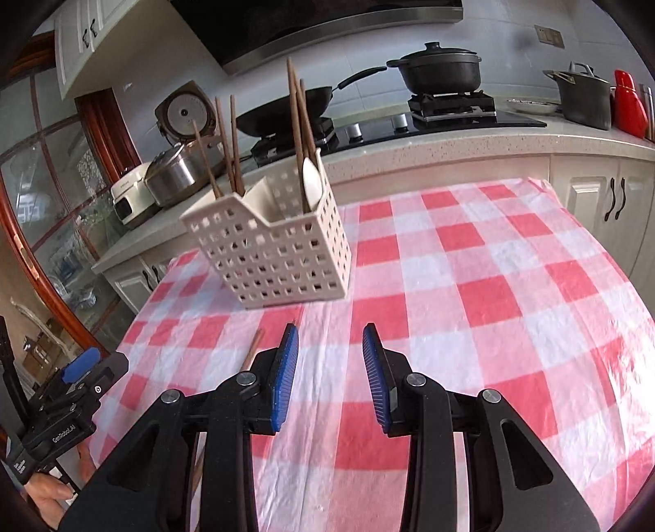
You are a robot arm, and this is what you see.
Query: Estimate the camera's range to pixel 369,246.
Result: 13.4 in
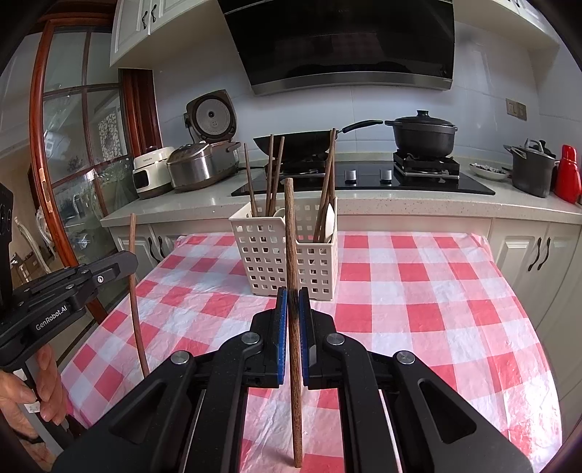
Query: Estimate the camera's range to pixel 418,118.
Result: 22.3 in
